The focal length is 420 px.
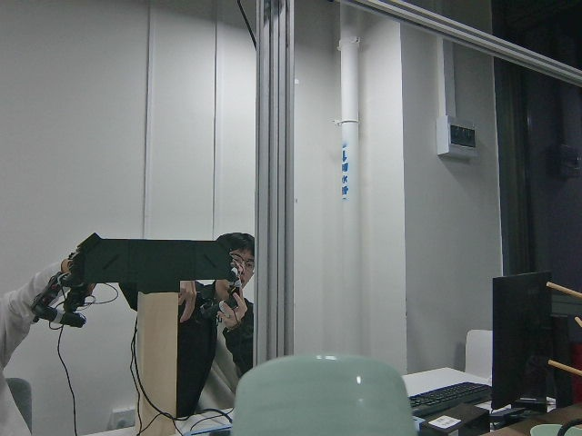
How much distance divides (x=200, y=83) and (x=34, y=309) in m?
1.91

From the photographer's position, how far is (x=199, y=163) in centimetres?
267.3

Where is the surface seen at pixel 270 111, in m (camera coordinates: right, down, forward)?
(-0.035, -0.184, 0.713)

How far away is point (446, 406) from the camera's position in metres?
1.32

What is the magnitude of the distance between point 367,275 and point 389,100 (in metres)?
1.16

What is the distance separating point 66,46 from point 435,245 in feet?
8.16

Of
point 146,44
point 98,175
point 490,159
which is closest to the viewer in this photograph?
point 98,175

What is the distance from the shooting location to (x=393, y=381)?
0.13 meters

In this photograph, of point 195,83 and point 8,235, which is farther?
point 195,83

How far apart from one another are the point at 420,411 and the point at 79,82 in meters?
2.37

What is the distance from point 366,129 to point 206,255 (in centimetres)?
194.1

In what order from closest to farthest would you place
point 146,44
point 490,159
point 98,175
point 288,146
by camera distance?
point 288,146 < point 98,175 < point 146,44 < point 490,159

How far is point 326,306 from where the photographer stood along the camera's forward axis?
3034mm

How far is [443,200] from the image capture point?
2.78 m

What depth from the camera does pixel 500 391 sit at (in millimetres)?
1034

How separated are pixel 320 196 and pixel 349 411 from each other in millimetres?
2966

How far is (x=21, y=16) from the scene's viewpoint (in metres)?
2.28

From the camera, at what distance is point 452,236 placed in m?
2.81

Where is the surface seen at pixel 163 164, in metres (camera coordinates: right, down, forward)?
(-0.776, -0.337, 2.563)

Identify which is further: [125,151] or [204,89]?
[204,89]

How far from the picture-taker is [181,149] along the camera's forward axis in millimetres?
2622

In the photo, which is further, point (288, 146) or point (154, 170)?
point (154, 170)

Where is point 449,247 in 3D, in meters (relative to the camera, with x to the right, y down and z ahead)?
(1.040, 0.179, 2.783)
